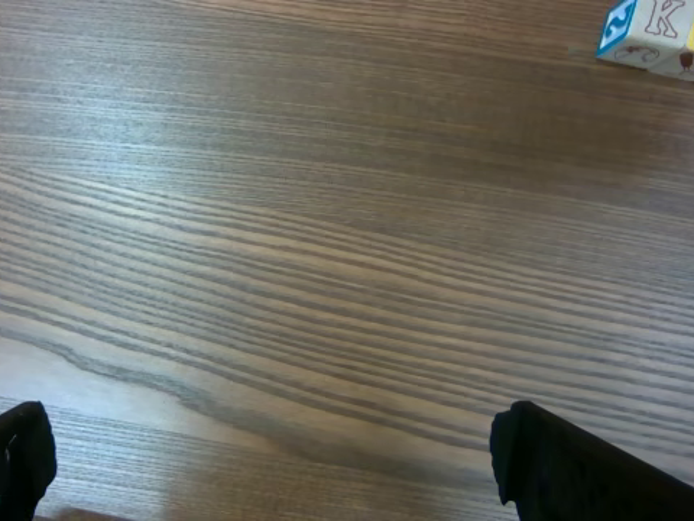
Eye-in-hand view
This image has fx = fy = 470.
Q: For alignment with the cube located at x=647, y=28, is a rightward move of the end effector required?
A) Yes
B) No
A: A) Yes
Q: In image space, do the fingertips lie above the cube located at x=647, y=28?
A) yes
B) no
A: B) no
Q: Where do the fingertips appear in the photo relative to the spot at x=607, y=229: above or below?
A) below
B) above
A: A) below
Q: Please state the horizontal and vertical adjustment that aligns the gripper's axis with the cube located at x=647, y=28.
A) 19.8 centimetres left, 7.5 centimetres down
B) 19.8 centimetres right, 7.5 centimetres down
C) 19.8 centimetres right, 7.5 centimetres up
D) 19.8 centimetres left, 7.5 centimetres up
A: C) 19.8 centimetres right, 7.5 centimetres up
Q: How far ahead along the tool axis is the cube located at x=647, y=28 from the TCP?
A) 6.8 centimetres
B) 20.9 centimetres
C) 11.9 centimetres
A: B) 20.9 centimetres
